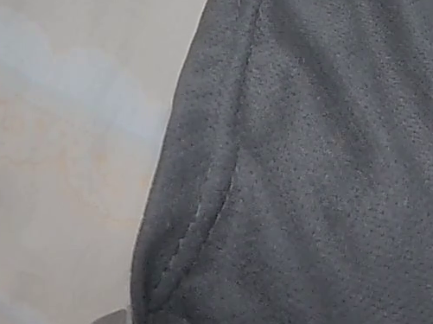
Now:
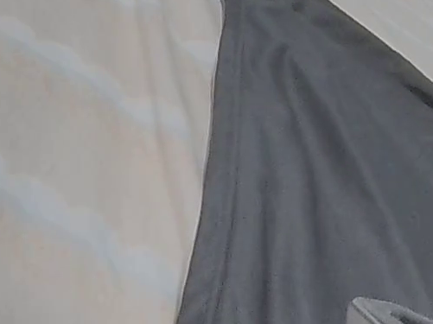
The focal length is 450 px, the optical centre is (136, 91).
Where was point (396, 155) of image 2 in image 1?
out of view
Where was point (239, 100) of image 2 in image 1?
out of view
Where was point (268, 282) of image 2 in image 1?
out of view
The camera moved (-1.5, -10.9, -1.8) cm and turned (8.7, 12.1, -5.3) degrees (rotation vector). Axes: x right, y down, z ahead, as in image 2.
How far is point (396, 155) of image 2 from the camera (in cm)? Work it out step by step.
Match in image 1: out of view, so can't triangulate
Estimated depth ≈ 28.2 cm
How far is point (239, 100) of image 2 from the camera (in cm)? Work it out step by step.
Match in image 1: out of view, so can't triangulate
Estimated depth ≈ 26.1 cm
